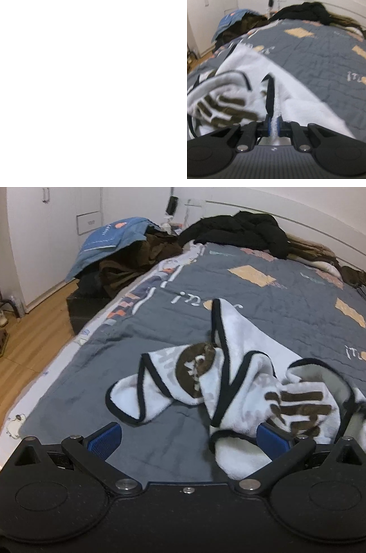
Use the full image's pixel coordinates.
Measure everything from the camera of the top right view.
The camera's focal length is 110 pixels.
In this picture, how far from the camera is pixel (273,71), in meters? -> 0.333 m.
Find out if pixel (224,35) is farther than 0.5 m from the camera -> Yes.
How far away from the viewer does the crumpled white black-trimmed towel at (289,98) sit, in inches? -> 8.0 in.
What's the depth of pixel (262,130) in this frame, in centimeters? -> 8.6 cm.
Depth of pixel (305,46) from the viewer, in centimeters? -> 53.1 cm.
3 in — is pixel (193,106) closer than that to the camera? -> No.
